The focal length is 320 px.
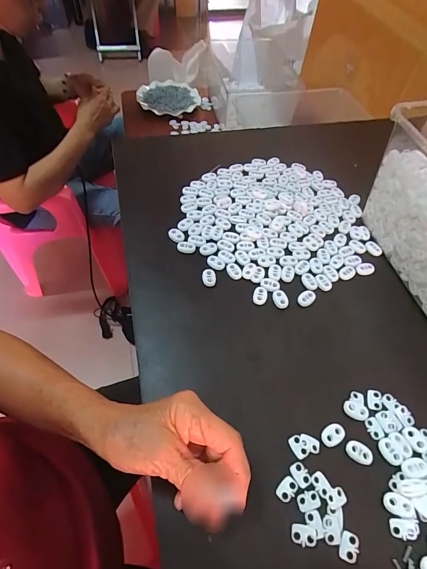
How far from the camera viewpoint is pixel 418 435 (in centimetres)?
29.6

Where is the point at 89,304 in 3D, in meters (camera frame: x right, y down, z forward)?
(-0.450, 0.074, 1.175)

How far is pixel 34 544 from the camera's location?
247mm

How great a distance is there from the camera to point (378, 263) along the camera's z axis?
1.342ft

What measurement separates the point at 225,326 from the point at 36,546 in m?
0.250

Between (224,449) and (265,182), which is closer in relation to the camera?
(224,449)

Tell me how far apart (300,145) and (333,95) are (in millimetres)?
334

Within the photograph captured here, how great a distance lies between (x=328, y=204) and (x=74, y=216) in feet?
2.234

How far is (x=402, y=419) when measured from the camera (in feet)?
0.998

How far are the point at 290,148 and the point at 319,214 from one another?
9.65 inches

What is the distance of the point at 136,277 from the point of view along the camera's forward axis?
1.238 ft

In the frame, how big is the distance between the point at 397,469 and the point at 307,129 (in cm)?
53.6

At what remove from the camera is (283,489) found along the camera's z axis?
26.9cm

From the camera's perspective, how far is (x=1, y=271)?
1148 millimetres

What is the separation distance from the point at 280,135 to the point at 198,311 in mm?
404

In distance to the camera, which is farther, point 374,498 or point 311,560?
point 374,498

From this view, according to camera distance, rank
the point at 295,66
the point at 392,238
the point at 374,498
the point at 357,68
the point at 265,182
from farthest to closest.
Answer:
the point at 295,66, the point at 357,68, the point at 265,182, the point at 392,238, the point at 374,498

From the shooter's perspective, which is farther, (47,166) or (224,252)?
(47,166)

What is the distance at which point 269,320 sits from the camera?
36.7 centimetres

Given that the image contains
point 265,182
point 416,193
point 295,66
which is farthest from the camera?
point 295,66

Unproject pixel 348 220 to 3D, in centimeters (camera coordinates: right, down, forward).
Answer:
(18.6, -8.7, 44.4)

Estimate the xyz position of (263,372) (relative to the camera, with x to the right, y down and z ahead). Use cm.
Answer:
(6.1, 10.5, 38.9)

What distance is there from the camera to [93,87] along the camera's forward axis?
833 millimetres
